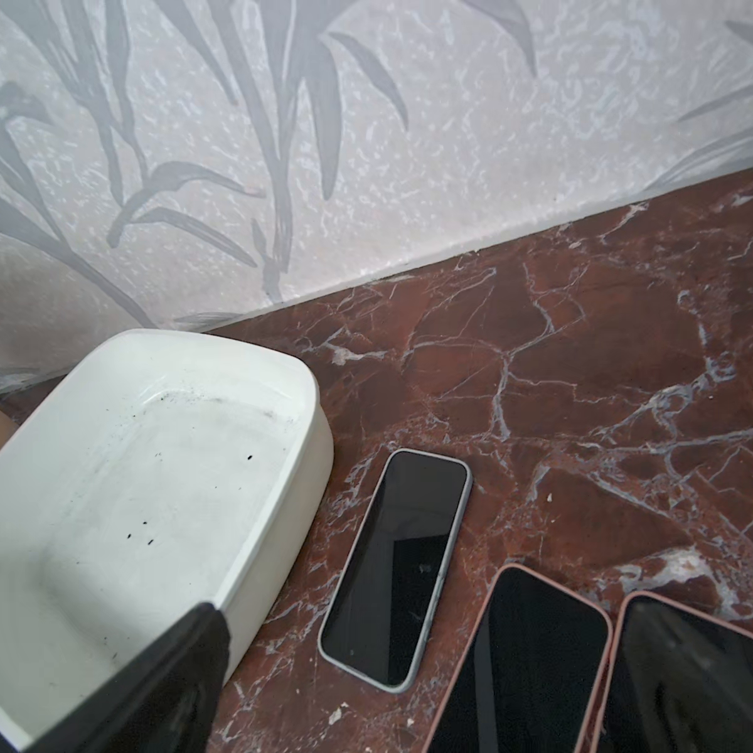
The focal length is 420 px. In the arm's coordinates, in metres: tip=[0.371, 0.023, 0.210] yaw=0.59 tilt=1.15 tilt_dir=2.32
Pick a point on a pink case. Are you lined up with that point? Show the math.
Pink case: pixel (509, 566)
Where the gripper would land if lowered vertically: (544, 691)
Gap right in the image ≈ -0.013 m
Gap up in the image ≈ 0.064 m
Image right, in the arm's axes = (cos(yaw), sin(yaw)) = (cos(0.59), sin(0.59)) = (0.831, 0.556)
Image up, in the arm's axes = (-sin(yaw), cos(yaw)) = (-0.556, 0.831)
Move = gap right · image right + gap up · image up = -0.013 · (0.831, 0.556) + 0.064 · (-0.556, 0.831) = (-0.046, 0.046) m
Target = tip + move = (0.371, 0.023) + (-0.046, 0.046) = (0.325, 0.069) m
Length of the move = √((-0.046)² + 0.046²) = 0.065 m
Lined up (within 0.02 m)? 0.065 ≥ 0.02, so no
